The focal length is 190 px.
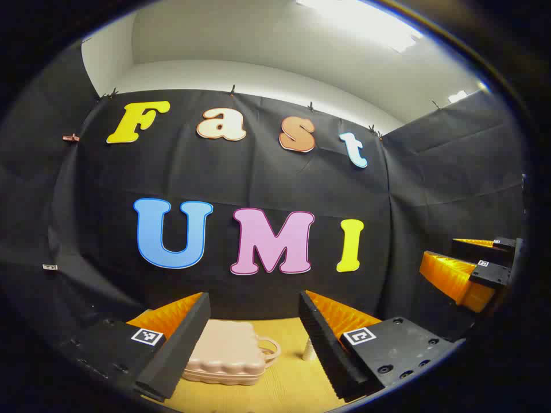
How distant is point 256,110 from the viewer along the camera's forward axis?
0.855m

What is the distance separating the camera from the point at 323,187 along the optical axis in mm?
851

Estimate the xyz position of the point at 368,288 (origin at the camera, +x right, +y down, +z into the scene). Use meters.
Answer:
(0.526, 0.508, 0.843)

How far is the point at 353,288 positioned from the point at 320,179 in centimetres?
64.8

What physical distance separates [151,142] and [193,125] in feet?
0.661

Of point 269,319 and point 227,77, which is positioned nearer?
point 269,319

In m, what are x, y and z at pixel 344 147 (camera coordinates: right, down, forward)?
(0.417, -0.396, 1.006)

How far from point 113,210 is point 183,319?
2.359 ft

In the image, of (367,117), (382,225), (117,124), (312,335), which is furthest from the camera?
(367,117)

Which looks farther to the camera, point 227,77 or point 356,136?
point 227,77

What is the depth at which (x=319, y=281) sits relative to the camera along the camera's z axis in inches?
29.70

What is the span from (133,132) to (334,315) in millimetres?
919

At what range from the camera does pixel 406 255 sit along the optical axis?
0.835 metres

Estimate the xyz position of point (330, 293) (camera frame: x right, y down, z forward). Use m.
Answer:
(0.270, 0.464, 0.769)

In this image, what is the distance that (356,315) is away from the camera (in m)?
0.093

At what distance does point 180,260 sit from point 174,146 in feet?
1.667

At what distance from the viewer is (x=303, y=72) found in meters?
2.108

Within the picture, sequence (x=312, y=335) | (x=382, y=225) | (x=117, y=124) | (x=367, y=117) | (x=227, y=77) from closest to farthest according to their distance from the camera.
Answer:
(x=312, y=335), (x=117, y=124), (x=382, y=225), (x=227, y=77), (x=367, y=117)

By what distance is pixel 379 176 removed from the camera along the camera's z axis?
106.2 centimetres

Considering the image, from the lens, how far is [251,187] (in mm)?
720

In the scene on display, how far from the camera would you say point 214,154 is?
0.698 m

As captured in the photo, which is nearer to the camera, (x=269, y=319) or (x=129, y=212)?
(x=129, y=212)

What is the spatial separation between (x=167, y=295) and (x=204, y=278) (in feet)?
0.659
